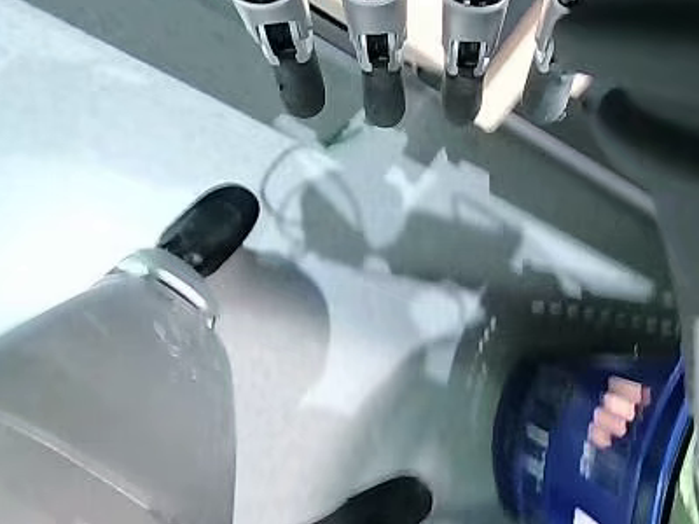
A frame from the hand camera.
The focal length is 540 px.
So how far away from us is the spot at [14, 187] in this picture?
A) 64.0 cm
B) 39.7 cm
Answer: A)
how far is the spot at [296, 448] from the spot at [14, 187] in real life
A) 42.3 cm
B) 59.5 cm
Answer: A)
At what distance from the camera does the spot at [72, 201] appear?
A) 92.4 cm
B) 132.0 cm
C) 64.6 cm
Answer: C)
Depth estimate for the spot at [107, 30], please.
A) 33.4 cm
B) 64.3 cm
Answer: B)
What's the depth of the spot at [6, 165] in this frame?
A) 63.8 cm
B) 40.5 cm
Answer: A)
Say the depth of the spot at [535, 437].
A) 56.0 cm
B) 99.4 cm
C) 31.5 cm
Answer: A)
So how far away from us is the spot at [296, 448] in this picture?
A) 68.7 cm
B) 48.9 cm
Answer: A)
